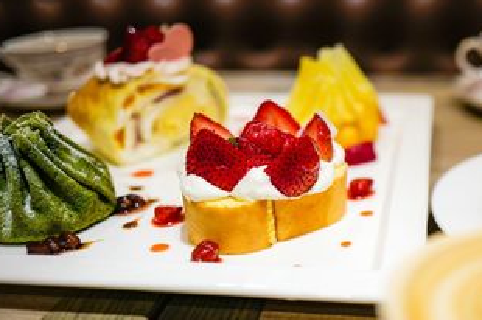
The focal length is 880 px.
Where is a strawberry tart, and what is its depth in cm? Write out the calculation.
Position in the image: (261, 180)
Edge pixels: (184, 198), (345, 163)
Size in the image = √((345 - 184)² + (198 - 163)²) = 165 px
True size ≈ 9.0 cm
Distance from the camera = focal length × true size / size in the image = 880 × 9.0 / 165 = 48.0 cm
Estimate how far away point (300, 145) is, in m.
0.48
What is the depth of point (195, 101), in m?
0.62
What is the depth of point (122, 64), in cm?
58.7
